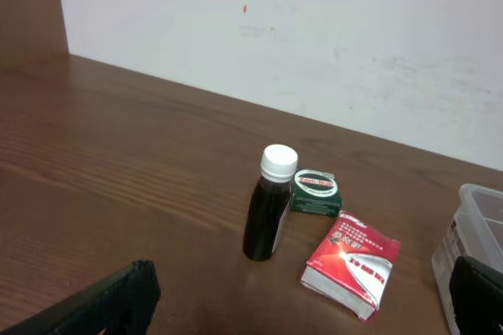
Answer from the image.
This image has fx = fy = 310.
Input: Which way, left or right, is the correct direction to pan the camera to centre the red box near (348, 268)?
Output: right
Input: If the camera pans steadily, which direction, right or left, makes the red box near (348, 268) drop out of view soonest?
Output: left
